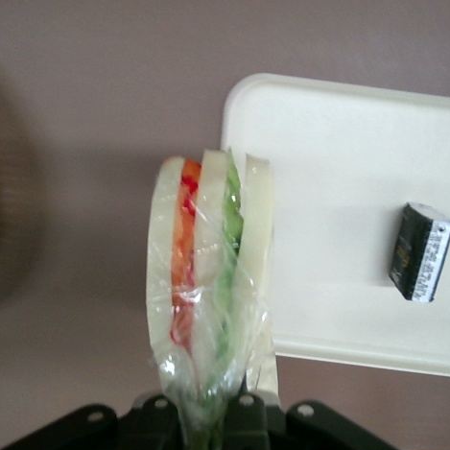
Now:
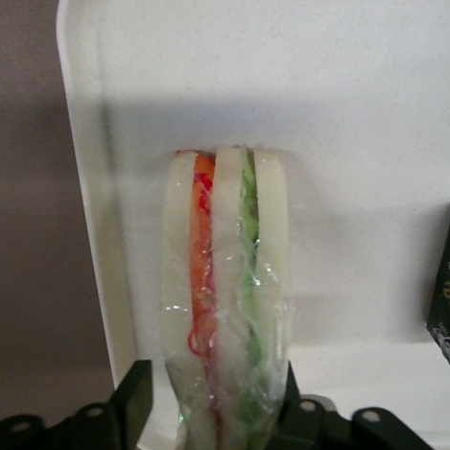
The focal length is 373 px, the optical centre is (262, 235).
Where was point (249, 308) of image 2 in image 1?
moved
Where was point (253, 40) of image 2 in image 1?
[311, 117]
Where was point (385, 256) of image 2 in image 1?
[368, 232]
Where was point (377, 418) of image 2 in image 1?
on the gripper
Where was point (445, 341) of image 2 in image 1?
[395, 275]
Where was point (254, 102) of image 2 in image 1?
[308, 145]
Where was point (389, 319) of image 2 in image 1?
[368, 270]
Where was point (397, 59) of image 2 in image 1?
[379, 132]
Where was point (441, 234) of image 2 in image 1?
[398, 222]
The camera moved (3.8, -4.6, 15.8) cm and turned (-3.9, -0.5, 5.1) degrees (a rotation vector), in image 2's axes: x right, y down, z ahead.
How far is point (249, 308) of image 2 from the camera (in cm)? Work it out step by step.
Same point in image 1: it moved, so can't triangulate
Estimated depth ≈ 12.5 cm
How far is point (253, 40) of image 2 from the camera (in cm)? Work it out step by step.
Same point in image 1: (311, 117)
Lens distortion: small
Corrected for the turn = (311, 117) rotated by (3.9, 0.5, -5.1) degrees = (303, 84)
Disparity in x = 303 - 253 = 50 px
Pixels from centre = 303 - 262 = 41 px
Depth = (focal length * move right - pixels from centre * move ahead) / disparity = (373 * 3.8 - 41 * 15.8) / 50 = (1417.4 - 647.8) / 50 = 769.6 / 50 = 15.4 cm
